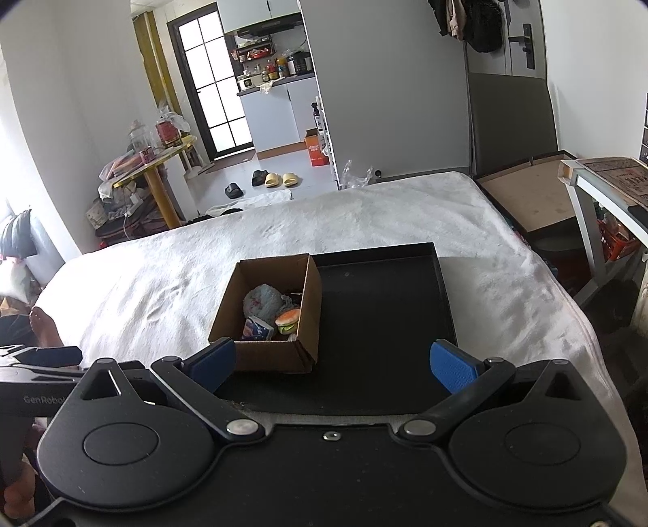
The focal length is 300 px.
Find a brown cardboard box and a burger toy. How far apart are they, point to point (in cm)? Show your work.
Brown cardboard box: at (267, 357), depth ~ 41.3 cm
Burger toy: at (288, 320), depth ~ 44.3 cm
Difference in the image plane ~ 5.8 cm
Depth difference = 44.3 - 41.3 = 3.0 cm
Distance = sqrt(difference in the image plane**2 + depth difference**2) = sqrt(5.8**2 + 3.0**2) = 6.5 cm
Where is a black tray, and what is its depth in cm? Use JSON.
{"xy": [380, 307], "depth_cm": 51.5}
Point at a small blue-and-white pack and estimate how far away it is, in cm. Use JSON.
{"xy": [256, 328], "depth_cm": 45.2}
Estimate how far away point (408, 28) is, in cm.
120.8
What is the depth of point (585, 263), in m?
0.583
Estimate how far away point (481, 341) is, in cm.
41.8
